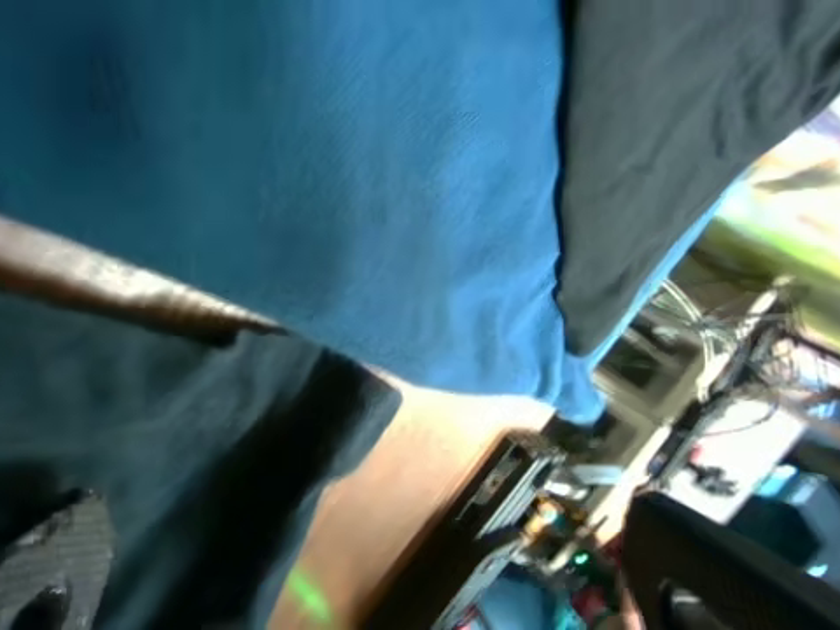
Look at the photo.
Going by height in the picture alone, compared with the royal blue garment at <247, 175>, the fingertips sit lower.
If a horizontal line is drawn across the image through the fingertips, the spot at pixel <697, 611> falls below it.
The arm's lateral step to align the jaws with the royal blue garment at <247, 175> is 1.7 centimeters left.
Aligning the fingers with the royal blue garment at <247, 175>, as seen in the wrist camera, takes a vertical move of 5.5 centimeters up.
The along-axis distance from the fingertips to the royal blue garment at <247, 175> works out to 1.3 centimeters.
